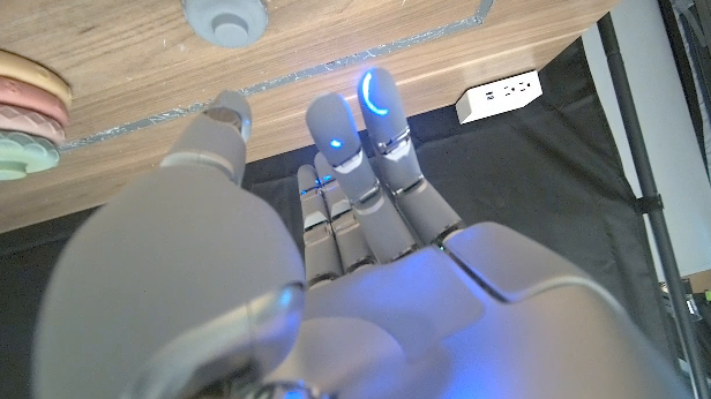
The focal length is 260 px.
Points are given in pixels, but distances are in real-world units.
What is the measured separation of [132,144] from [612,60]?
809 mm

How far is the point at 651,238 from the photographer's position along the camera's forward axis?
463 millimetres

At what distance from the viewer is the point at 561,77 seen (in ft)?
1.721

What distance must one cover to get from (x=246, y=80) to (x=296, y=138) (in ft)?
0.710

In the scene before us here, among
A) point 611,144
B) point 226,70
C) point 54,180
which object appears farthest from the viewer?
point 611,144

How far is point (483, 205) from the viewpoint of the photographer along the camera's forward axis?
546mm

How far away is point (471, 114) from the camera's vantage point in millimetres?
526

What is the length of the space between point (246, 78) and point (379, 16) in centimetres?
16.2

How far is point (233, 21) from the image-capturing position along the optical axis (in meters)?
0.201

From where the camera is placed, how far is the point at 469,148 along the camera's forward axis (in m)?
0.571

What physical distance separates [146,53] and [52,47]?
0.059 metres

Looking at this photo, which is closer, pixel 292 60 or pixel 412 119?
pixel 292 60

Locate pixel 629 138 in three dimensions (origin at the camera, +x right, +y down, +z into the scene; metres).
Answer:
(0.492, -0.099, 0.466)

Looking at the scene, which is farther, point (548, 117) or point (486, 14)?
point (548, 117)

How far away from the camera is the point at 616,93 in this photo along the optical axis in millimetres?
473

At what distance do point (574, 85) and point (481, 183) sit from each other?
24.3 cm

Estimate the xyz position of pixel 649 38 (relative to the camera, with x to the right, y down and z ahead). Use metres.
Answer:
(1.431, -0.720, 1.279)

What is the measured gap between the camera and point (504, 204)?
1.773ft

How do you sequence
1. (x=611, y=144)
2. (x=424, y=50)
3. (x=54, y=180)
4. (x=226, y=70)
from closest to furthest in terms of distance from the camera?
1. (x=226, y=70)
2. (x=424, y=50)
3. (x=54, y=180)
4. (x=611, y=144)

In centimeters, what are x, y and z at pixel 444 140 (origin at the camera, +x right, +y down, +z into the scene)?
(19.8, -12.1, 57.7)

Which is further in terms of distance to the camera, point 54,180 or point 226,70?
point 54,180

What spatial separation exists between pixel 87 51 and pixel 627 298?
2.690 ft

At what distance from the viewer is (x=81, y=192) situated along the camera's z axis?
494 millimetres
